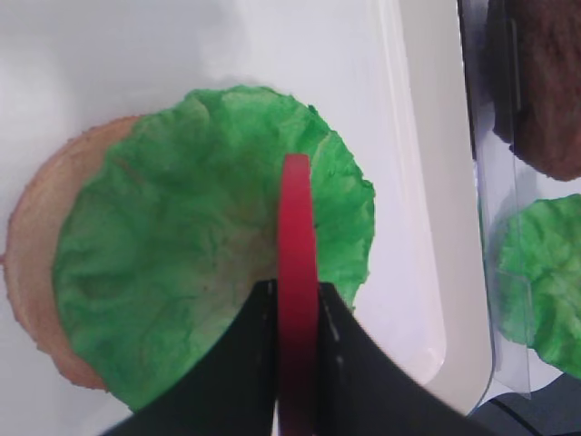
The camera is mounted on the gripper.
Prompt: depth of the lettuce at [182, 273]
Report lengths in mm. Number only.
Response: 145

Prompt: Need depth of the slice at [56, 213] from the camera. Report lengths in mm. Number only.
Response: 132

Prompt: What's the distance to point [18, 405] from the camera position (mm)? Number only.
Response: 158

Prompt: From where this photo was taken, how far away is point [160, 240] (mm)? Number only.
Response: 140

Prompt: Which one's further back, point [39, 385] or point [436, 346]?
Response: point [436, 346]

